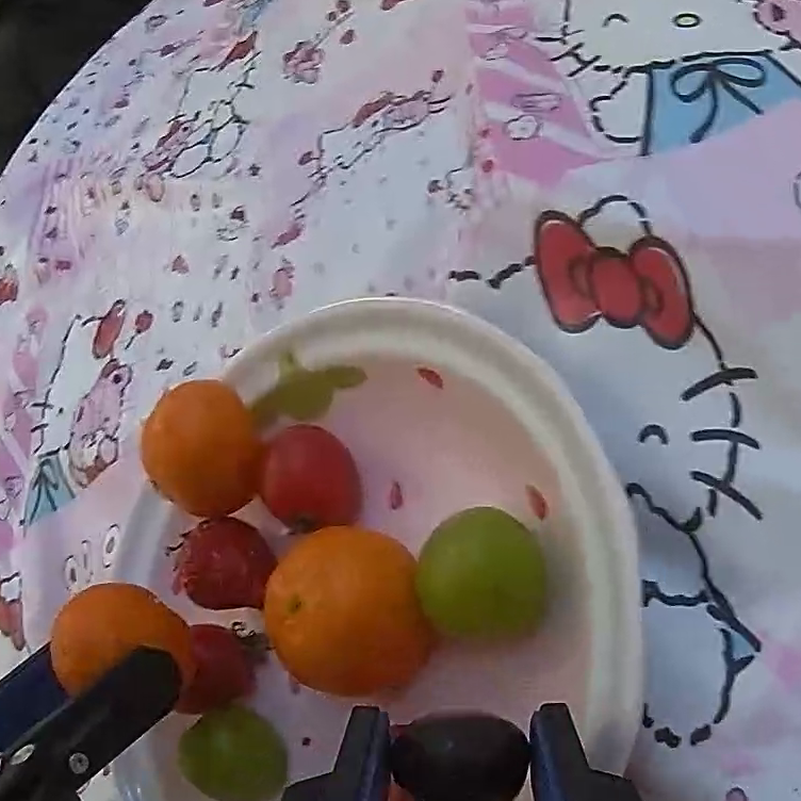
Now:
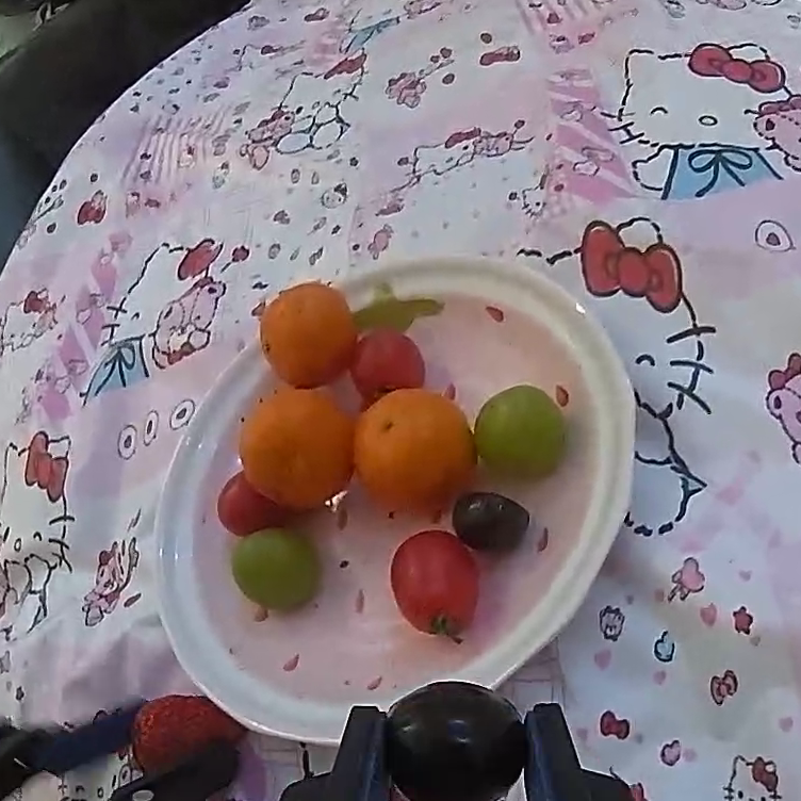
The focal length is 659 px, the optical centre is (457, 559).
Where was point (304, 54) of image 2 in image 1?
[201, 47]
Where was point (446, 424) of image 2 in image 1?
[375, 586]
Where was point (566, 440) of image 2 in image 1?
[548, 579]
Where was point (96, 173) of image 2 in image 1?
[2, 245]
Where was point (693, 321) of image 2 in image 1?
[719, 360]
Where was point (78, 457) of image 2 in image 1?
[30, 599]
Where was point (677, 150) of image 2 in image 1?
[652, 73]
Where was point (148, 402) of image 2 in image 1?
[78, 529]
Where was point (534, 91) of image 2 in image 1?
[449, 28]
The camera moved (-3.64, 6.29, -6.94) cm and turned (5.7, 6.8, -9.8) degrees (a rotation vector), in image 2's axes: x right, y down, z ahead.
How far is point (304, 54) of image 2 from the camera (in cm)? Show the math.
In image 1: (201, 47)
Lens distortion: too large to triangulate
Estimated depth ≈ 44.6 cm
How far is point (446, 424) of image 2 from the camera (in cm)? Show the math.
In image 1: (375, 586)
Lens distortion: small
Corrected for the turn = (375, 586) rotated by (-5.7, -6.8, 9.8) degrees = (284, 632)
Parallax in y = 632 - 424 = 208 px
Pixels from centre = 632 - 559 = 73 px
Depth = (focal length * move down - pixels from centre * move ahead) / parallax = (659 * 6.29 - 73 * (-6.94)) / 208 = (4145.11 - (-506.62)) / 208 = 4651.73 / 208 = 22.4 cm
